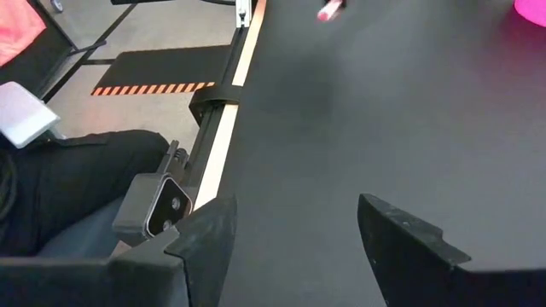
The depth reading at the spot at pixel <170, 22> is 2.25 m.
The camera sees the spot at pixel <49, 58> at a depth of 1.87 m.
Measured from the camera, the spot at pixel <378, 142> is 0.25 m away.
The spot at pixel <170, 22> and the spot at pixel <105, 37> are 0.54 m apart.
